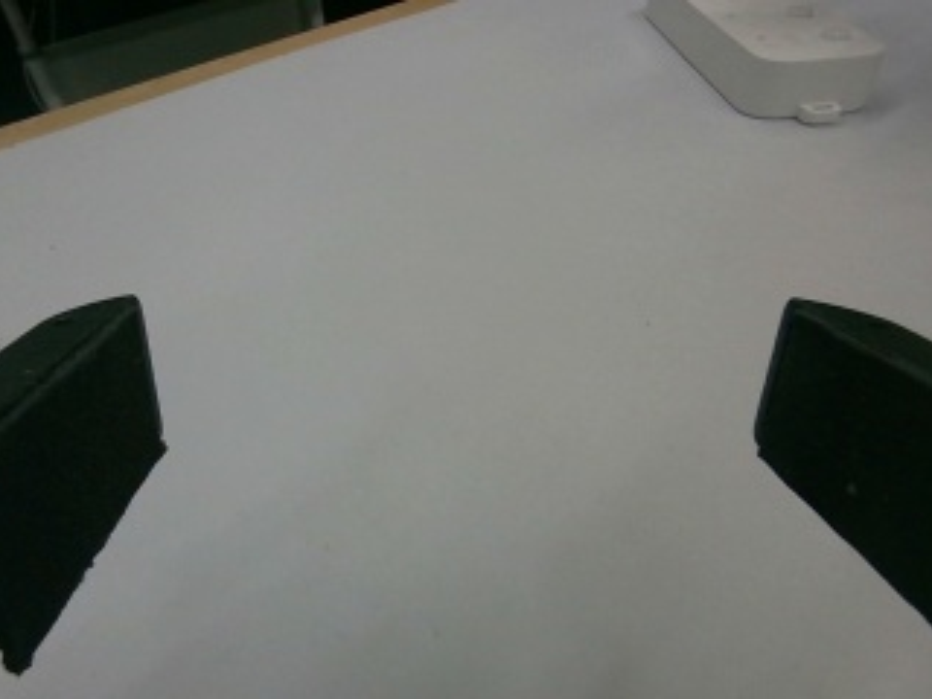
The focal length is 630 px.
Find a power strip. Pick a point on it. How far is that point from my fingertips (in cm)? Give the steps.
Where the fingertips would meet: pixel (467, 361), depth: about 11.2 cm
Power strip: pixel (782, 53), depth: about 33.7 cm
Ahead = object depth - fingertip depth = 33.7 - 11.2 = 22.5 cm
Right of the fingertips: about 19.0 cm
Down from the fingertips: about -16.1 cm
Straight-line distance = sqrt(ahead^2 + right^2 + down^2) = sqrt(22.5^2 + 19.0^2 + (-16.1)^2) = 33.6 cm
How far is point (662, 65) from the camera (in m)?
0.430
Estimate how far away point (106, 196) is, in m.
0.346
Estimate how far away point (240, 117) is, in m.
0.412
